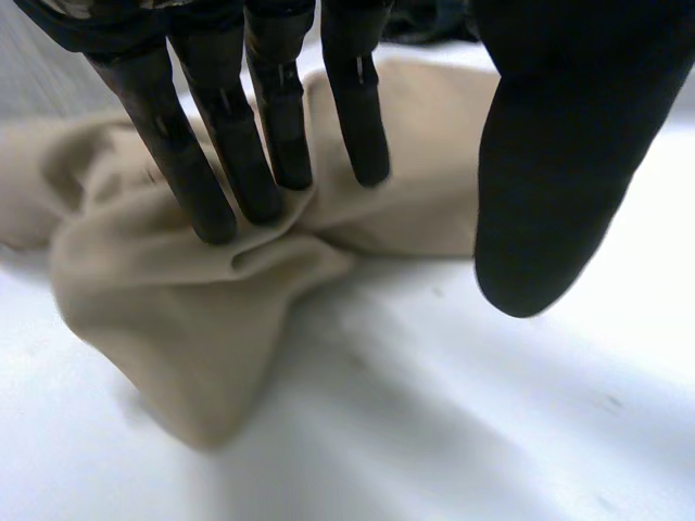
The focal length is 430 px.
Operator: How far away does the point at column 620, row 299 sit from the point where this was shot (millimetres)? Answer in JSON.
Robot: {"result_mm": 234}
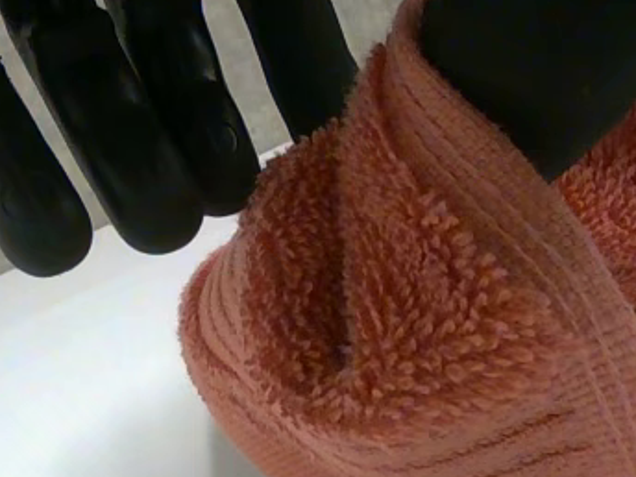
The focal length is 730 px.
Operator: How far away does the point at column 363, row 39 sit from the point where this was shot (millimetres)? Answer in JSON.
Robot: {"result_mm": 674}
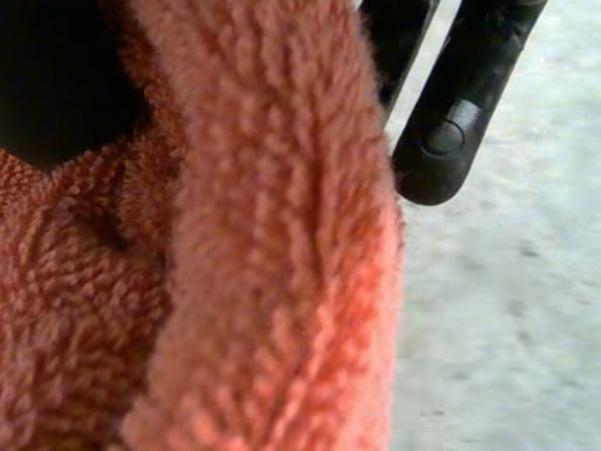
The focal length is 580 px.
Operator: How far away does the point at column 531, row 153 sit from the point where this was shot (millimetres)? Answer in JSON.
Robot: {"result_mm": 574}
